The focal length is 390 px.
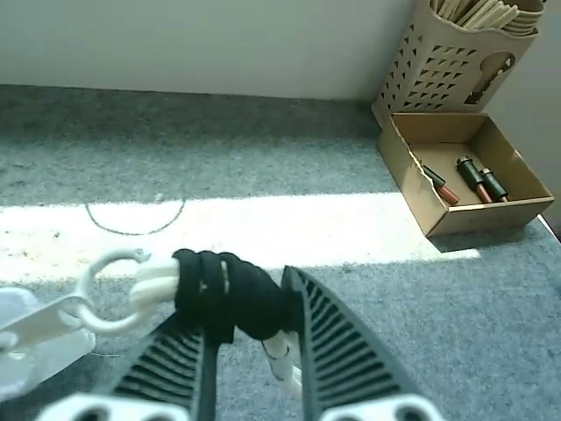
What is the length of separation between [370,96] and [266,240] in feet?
1.022

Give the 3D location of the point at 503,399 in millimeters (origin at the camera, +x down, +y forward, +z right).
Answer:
(158, 330, 178)

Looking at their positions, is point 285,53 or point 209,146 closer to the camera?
point 209,146

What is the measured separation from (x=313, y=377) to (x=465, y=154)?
51.7cm

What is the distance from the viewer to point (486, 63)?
485 mm

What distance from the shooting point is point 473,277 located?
40.6cm

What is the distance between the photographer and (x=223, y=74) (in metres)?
0.495

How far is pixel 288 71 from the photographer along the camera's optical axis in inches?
20.34

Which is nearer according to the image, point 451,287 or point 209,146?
point 451,287

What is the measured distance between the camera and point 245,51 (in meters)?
0.480

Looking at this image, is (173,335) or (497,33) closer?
(173,335)

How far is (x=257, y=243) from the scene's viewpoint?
14.96 inches

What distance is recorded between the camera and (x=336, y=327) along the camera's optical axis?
0.325 ft

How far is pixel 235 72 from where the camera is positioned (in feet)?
1.632

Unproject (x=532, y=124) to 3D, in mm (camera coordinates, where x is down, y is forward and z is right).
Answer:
(-142, 657, 400)

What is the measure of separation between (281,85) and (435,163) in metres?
0.227

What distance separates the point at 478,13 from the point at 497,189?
0.657ft
